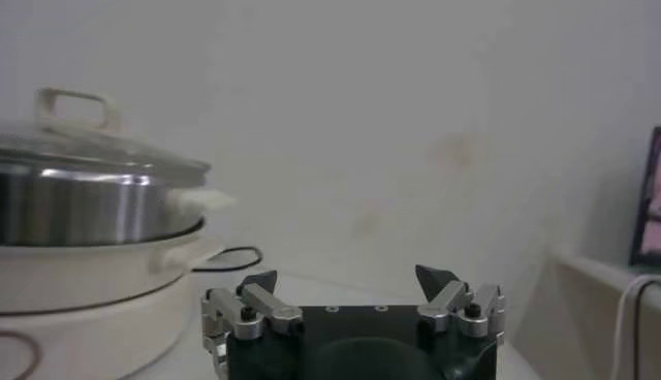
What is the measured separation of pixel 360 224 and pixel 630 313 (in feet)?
1.476

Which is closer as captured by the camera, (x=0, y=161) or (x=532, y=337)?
(x=0, y=161)

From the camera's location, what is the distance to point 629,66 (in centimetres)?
67.0

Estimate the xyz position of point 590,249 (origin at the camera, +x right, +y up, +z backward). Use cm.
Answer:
(53.4, -11.5, -70.8)

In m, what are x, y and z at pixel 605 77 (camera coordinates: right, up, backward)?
(0.538, 0.230, -0.673)

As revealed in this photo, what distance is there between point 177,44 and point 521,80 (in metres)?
0.701

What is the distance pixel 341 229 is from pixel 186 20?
0.536 m

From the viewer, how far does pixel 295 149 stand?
70.3 cm

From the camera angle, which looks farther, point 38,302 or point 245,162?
point 245,162

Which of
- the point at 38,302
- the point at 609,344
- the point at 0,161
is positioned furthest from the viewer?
the point at 609,344

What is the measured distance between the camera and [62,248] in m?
0.274

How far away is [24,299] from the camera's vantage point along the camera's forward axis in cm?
27.3

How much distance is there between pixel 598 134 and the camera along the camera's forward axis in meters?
0.684

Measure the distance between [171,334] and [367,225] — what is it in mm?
420

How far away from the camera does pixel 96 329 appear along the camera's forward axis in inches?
12.05

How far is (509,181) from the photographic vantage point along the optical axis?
699 mm

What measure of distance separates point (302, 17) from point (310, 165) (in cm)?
29.6

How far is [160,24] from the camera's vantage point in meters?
0.701

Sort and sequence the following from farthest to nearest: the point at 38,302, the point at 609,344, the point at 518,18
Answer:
the point at 518,18, the point at 609,344, the point at 38,302

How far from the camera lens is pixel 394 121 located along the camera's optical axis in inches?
27.22

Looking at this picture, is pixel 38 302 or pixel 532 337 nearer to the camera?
pixel 38 302

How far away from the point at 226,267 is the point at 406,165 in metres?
0.415

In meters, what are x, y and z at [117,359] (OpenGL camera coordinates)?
(-0.210, -0.160, -0.328)
